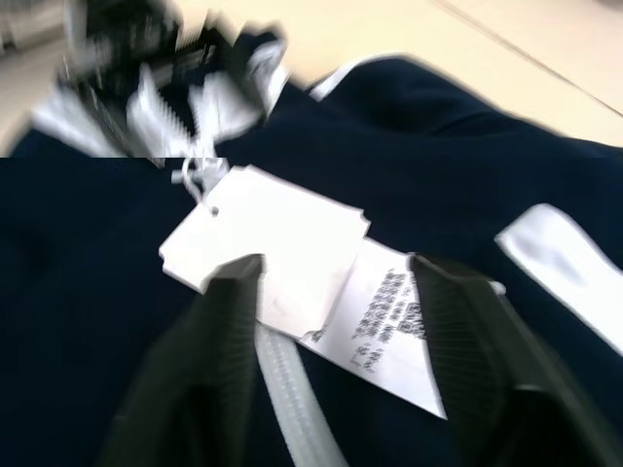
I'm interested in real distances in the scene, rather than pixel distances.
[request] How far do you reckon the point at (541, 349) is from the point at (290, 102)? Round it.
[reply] around 0.20 meters
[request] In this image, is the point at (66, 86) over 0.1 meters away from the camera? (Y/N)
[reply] Y
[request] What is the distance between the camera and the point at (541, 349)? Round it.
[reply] around 0.06 meters
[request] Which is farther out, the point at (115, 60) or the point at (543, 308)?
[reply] the point at (115, 60)
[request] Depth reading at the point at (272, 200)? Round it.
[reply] around 0.17 meters
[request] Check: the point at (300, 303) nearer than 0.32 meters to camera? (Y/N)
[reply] Y
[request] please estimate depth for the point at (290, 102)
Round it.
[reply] around 0.23 meters
